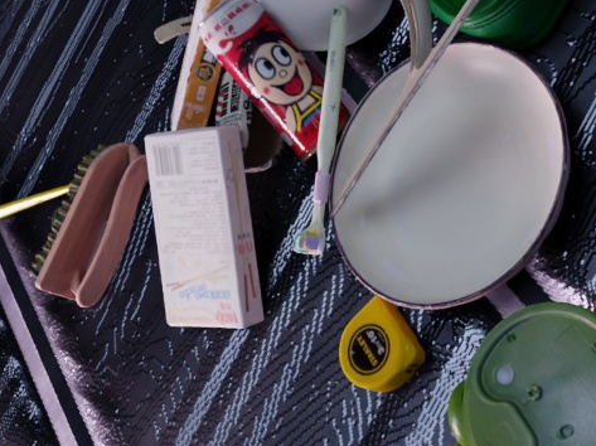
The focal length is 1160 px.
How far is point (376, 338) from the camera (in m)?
0.793
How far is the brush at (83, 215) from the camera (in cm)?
101.4
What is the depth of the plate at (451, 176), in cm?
80.8
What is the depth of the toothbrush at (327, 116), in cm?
85.2
